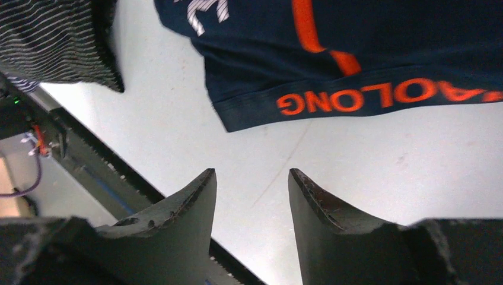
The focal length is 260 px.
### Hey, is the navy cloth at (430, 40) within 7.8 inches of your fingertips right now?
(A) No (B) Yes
B

